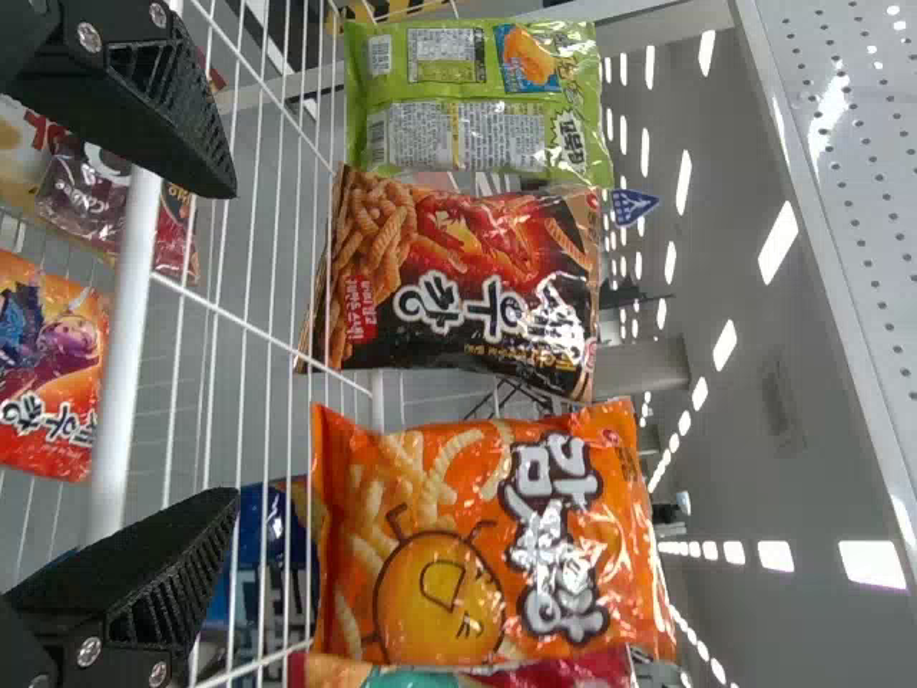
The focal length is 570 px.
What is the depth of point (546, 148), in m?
0.475
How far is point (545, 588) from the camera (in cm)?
33.5
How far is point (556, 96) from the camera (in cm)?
48.4
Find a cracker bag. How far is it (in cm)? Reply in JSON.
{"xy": [482, 541], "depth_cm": 33.3}
